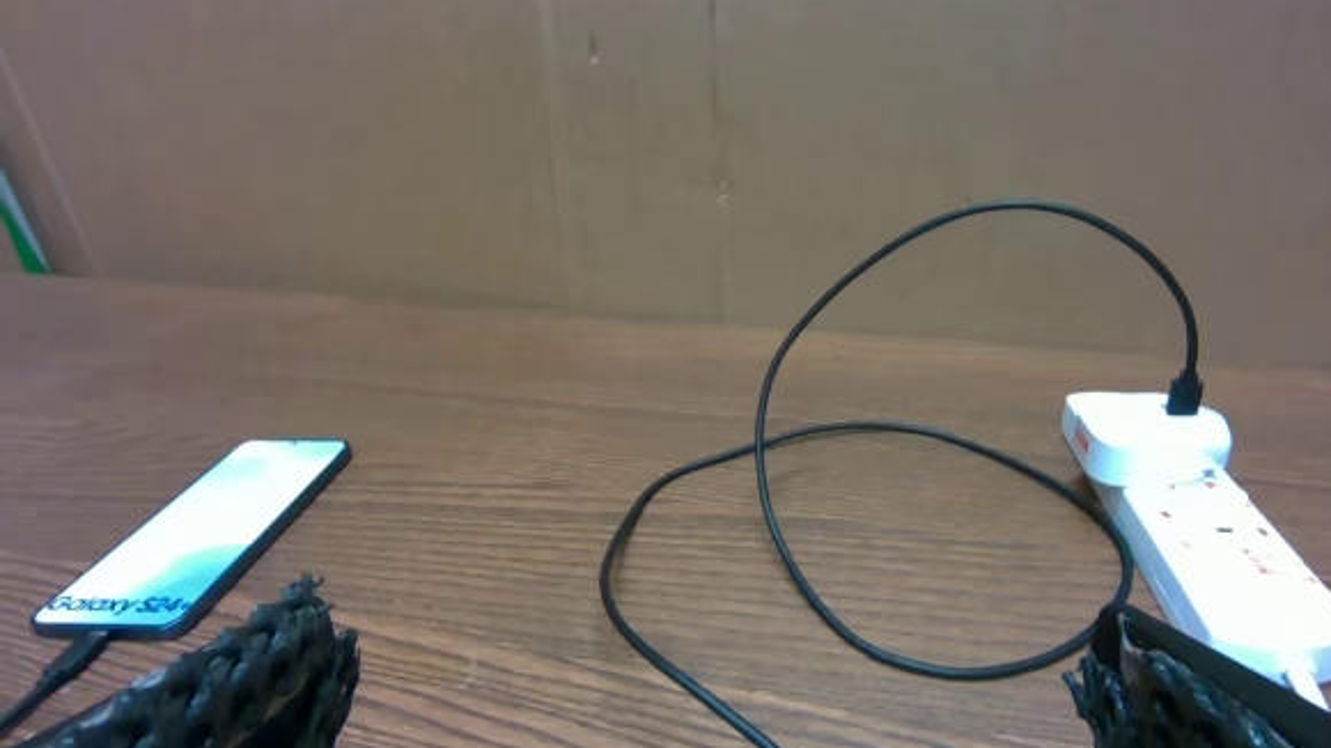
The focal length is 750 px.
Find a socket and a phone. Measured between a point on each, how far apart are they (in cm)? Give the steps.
Socket: at (1215, 540), depth ≈ 34.1 cm
Phone: at (198, 538), depth ≈ 39.4 cm
Offset across the image ≈ 50.7 cm
Depth offset = 39.4 − 34.1 = 5.3 cm
Straight-line distance = √(offset across the image² + depth offset²) = √(50.7² + 5.3²) = 51.0 cm
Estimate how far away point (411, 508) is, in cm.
42.7
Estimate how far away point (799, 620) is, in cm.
34.0
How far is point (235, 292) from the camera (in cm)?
78.1
